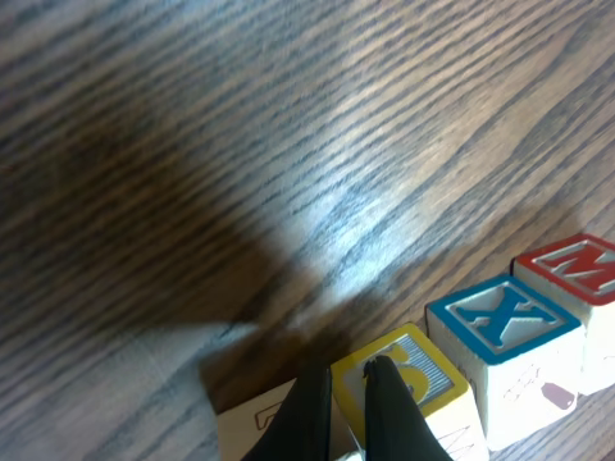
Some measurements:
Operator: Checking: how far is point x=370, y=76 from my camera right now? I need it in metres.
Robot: approx. 0.091 metres
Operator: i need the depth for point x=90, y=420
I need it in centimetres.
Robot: approx. 10.2 centimetres
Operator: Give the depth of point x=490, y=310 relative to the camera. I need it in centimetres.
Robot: approx. 11.0 centimetres
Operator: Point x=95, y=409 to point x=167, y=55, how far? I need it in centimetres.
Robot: approx. 8.1 centimetres
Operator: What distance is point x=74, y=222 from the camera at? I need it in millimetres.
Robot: approx. 85 millimetres
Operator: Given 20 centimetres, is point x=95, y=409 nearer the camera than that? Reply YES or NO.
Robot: YES
